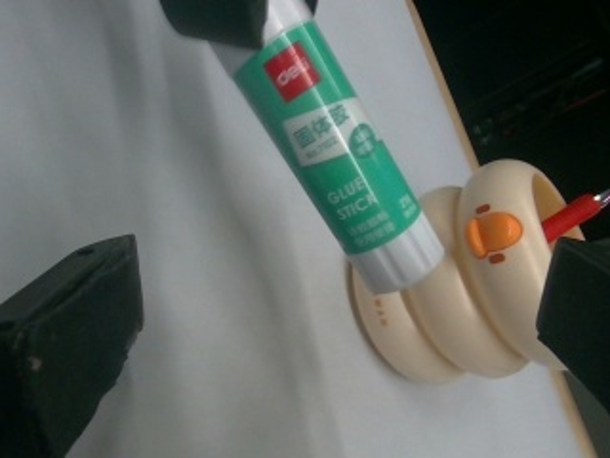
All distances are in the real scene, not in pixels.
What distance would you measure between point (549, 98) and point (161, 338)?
2068 mm

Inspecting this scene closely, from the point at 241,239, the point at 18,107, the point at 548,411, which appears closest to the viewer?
the point at 18,107

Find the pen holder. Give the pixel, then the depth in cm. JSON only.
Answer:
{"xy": [467, 277], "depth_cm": 18.1}

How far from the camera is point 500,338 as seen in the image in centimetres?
18.5

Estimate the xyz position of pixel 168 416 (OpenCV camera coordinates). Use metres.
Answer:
(-0.046, 0.063, 0.138)

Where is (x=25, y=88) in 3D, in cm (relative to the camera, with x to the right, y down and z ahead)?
(-9.8, -4.9, 14.2)

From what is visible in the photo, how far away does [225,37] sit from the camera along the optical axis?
92 millimetres

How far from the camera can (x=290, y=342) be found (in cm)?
18.7

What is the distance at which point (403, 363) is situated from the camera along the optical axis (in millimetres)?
212

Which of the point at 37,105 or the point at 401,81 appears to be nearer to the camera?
the point at 37,105

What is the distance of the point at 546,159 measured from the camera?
5.689 ft

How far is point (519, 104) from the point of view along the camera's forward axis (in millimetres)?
1831

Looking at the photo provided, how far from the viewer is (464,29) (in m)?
1.387

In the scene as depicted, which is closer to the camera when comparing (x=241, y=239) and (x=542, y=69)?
(x=241, y=239)

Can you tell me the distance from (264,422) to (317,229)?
10.3cm

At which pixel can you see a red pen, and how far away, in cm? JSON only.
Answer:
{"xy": [582, 212], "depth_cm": 21.6}

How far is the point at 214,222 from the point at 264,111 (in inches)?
3.47

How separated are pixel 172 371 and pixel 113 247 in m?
0.080

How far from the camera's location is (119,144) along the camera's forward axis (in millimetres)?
161
